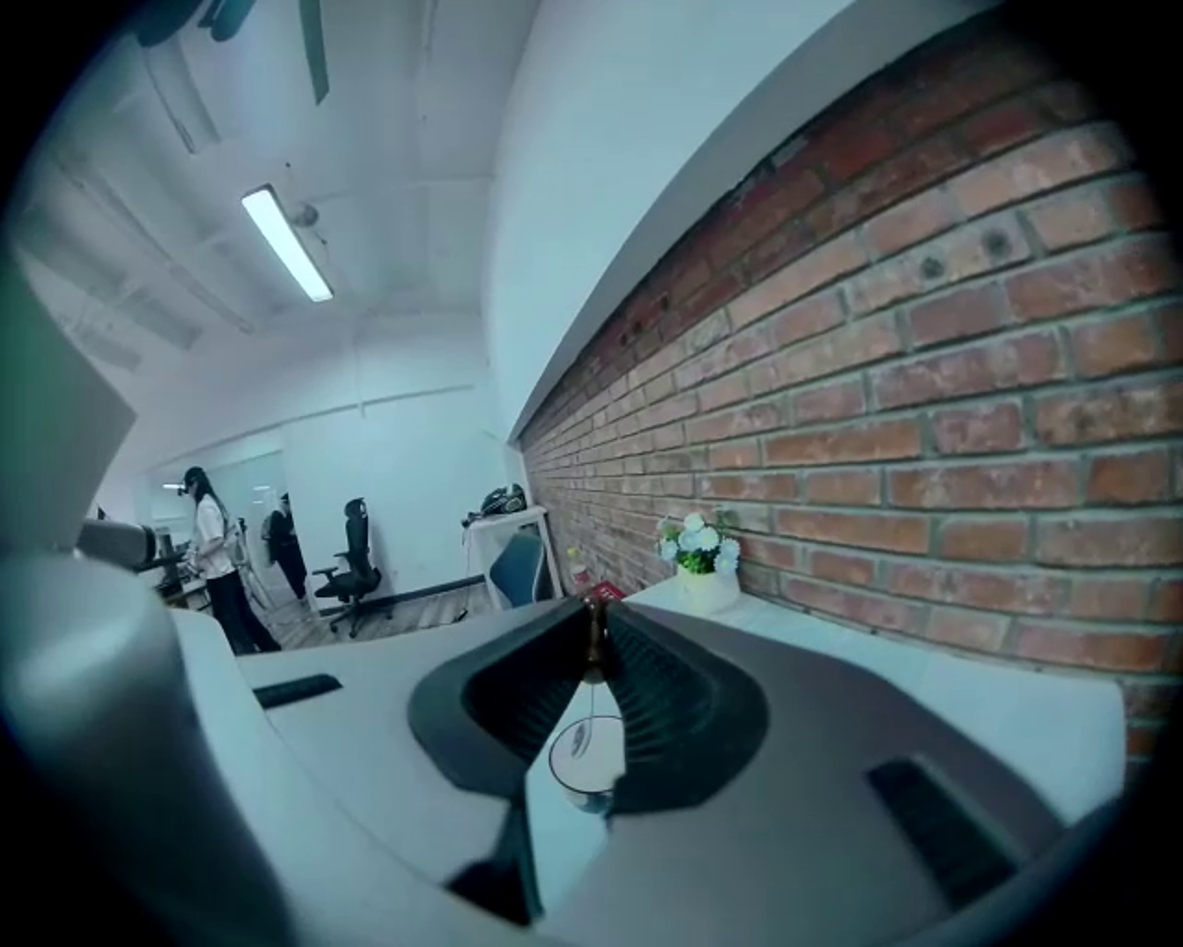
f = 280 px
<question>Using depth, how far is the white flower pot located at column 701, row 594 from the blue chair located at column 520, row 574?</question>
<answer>772 mm.</answer>
